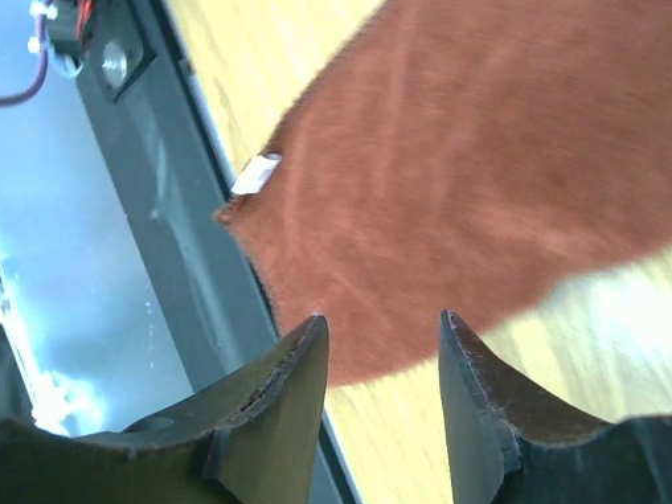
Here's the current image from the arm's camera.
### Are your fingers closer to the white tag at [261, 167] or the rust-brown towel at [554, 105]?
the rust-brown towel

